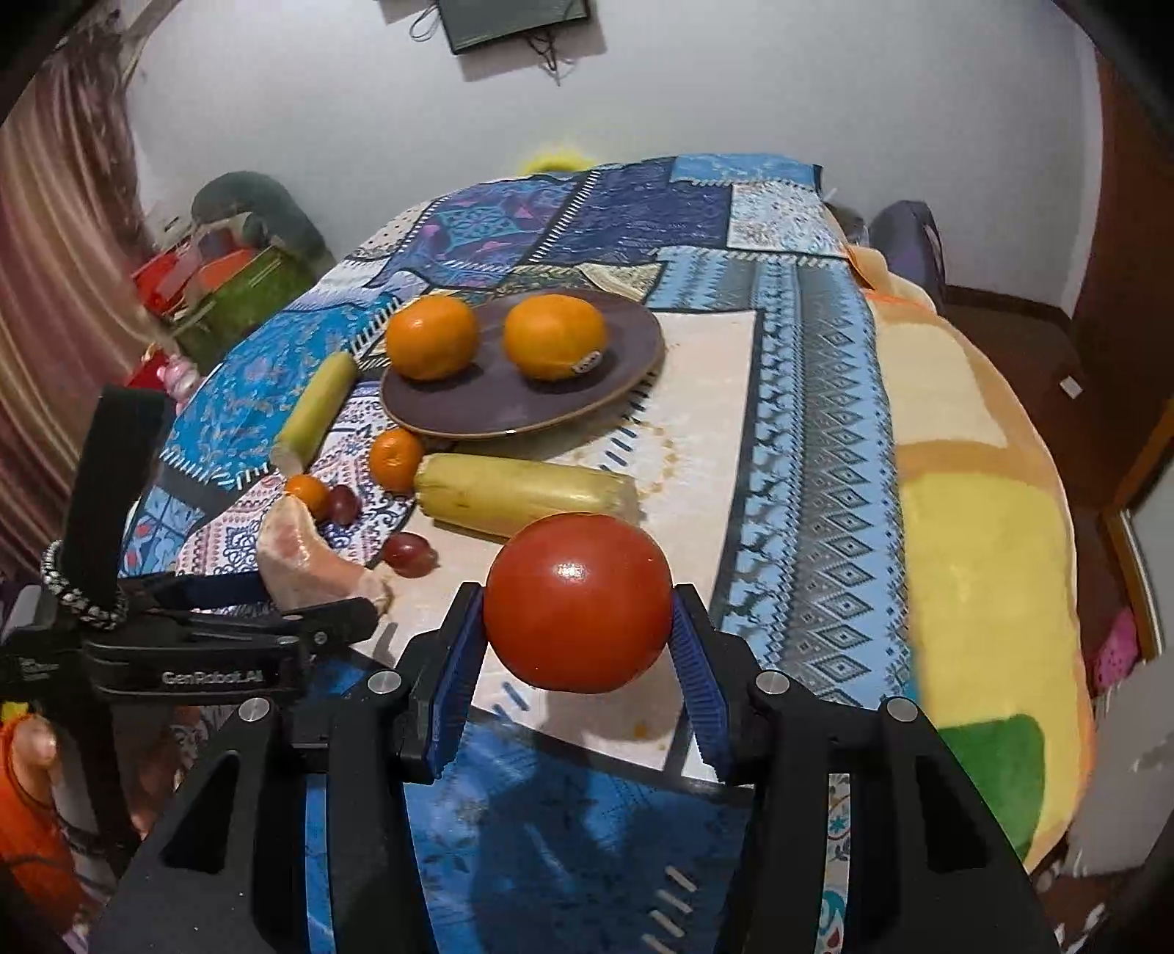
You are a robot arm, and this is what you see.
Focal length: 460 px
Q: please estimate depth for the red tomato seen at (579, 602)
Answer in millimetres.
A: Looks like 100 mm.
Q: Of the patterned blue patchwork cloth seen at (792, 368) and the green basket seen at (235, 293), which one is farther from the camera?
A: It's the green basket.
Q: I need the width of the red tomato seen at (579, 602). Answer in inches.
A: About 1.9 in, judging by the image.
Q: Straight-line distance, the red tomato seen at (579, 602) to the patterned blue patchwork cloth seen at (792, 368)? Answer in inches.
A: 8.7 in or so.
